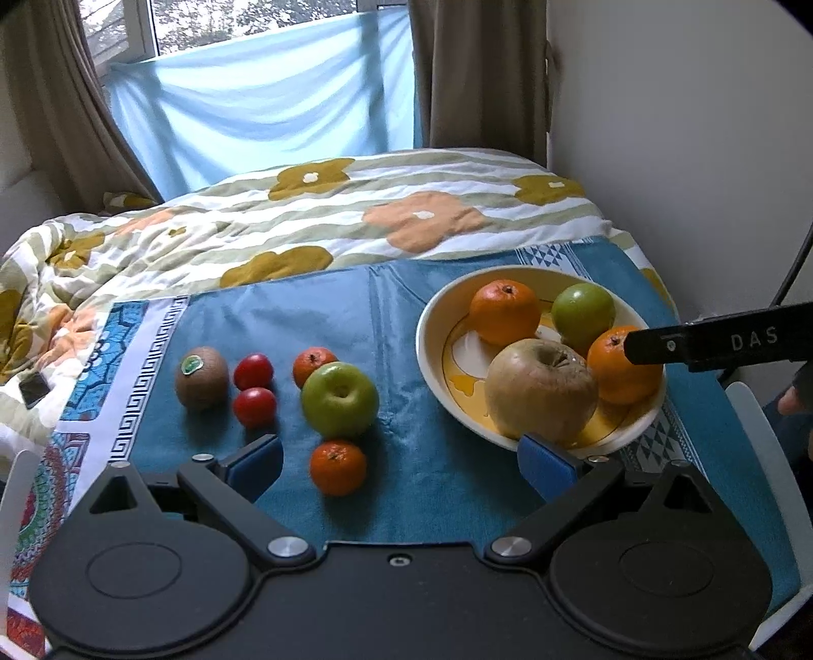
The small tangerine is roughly 0.04 metres across.
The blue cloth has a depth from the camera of 0.36 metres.
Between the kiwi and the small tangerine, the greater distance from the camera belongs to the kiwi.
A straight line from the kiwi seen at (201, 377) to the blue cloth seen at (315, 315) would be 0.13 metres long.
